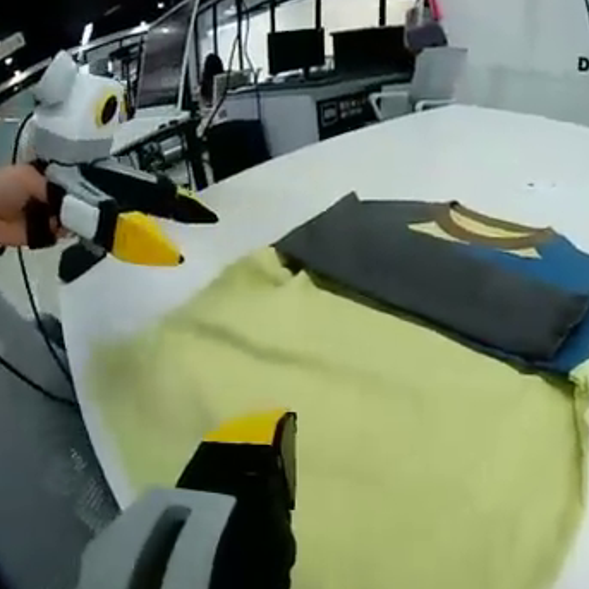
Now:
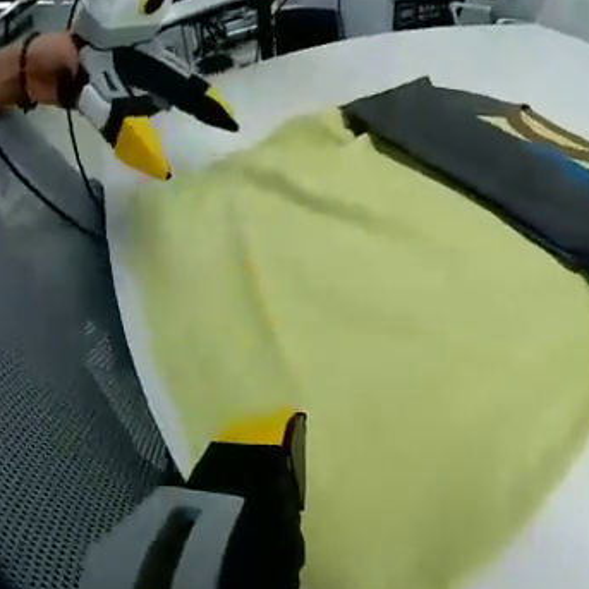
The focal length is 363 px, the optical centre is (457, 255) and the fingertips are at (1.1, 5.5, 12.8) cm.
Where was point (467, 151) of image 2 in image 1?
[403, 271]
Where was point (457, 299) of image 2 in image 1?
[420, 432]
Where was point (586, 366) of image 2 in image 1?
[559, 467]
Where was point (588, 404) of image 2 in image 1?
[568, 503]
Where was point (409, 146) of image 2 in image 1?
[346, 280]
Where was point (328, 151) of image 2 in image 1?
[270, 294]
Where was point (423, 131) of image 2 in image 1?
[357, 258]
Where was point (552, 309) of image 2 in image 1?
[514, 420]
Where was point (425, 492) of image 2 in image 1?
out of view
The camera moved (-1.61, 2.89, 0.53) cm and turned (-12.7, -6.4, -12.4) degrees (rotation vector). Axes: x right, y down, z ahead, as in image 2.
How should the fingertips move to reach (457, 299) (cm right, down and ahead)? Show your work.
Match in image 1: (420, 432)
Lens distortion: too large to triangulate
Depth: about 20.9 cm
Right of the camera = (x - centre x) * depth / focal length = (457 - 457) * 20.9 / 363 = 0.0 cm
Down from the camera = (y - centre y) * depth / focal length = (299 - 255) * 20.9 / 363 = 2.5 cm
Offset = (right, down, depth) - fingertips = (0.0, 2.5, 20.9) - (1.1, 5.5, 12.8) = (-1.1, -3.0, 8.1) cm
Would closing now pinch that exact spot? no
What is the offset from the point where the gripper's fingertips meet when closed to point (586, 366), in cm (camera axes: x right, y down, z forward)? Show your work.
Match in image 1: (559, 467)
Lens distortion: too large to triangulate
Depth: about 18.7 cm
Right of the camera: about 7.2 cm
Down from the camera: about 6.2 cm
Offset = (right, down, depth) - fingertips = (7.2, 6.2, 18.7) - (1.1, 5.5, 12.8) = (6.1, 0.7, 5.9) cm
Would closing now pinch that exact spot? no
